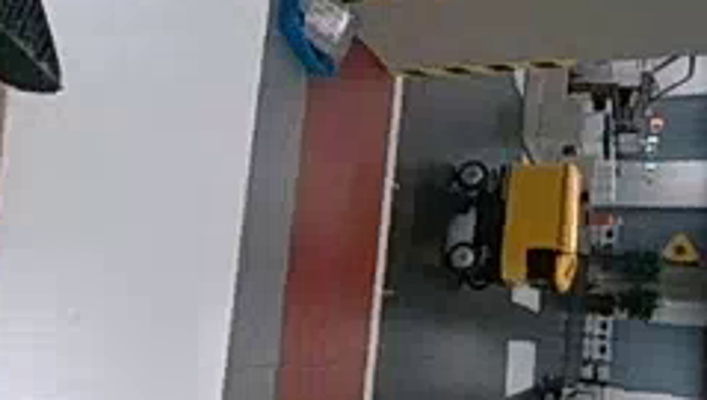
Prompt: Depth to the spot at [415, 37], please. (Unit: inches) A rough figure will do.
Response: 103 inches

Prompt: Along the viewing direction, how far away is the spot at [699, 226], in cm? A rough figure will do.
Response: 1355 centimeters

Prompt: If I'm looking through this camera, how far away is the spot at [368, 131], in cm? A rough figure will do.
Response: 284 centimeters

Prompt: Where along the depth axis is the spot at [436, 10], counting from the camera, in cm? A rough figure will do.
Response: 240 centimeters

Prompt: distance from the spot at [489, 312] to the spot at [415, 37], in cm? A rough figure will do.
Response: 338 centimeters

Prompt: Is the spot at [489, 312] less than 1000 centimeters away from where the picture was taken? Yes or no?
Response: Yes

